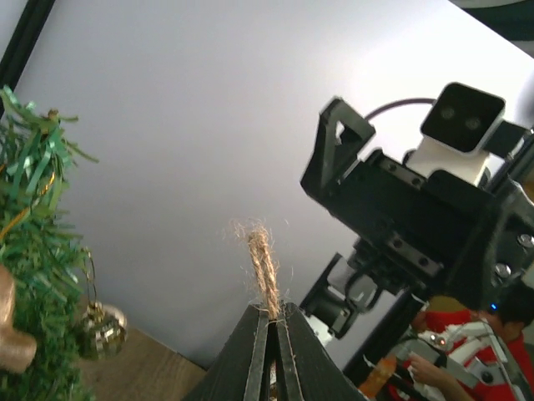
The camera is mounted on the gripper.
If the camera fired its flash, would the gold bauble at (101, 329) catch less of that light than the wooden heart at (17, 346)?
Yes.
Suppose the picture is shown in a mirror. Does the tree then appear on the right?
Yes.
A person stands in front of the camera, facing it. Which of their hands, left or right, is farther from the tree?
Left.
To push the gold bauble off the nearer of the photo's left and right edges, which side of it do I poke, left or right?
Right.
